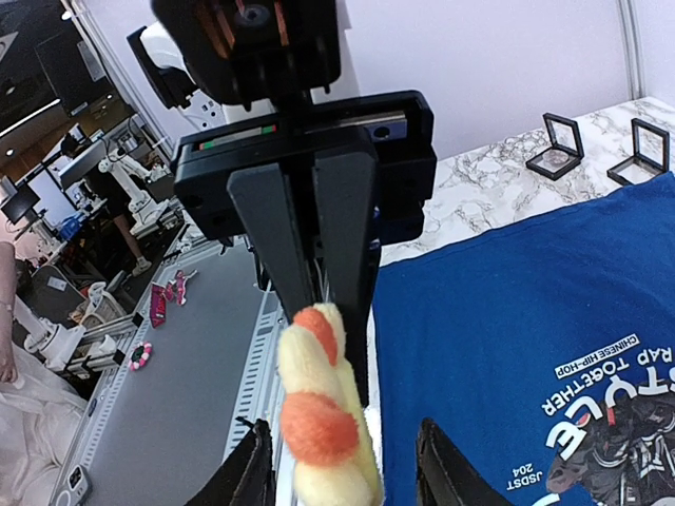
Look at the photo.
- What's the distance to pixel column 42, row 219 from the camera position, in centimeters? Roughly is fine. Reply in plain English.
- Seen from the camera, pixel column 42, row 219 lies at a depth of 258 cm.
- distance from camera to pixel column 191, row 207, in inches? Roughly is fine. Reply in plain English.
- In this image, the depth of pixel column 191, row 207 is roughly 5 in.
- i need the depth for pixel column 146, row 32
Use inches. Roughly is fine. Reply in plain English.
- Seen from the camera, pixel column 146, row 32 lies at a depth of 12 in.
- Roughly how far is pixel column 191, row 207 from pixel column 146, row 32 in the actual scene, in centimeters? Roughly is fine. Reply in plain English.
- Pixel column 191, row 207 and pixel column 146, row 32 sit about 34 cm from each other.
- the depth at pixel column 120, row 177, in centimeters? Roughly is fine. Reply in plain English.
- From where the picture was taken, pixel column 120, row 177 is about 120 cm away.
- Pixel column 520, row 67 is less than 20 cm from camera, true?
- No
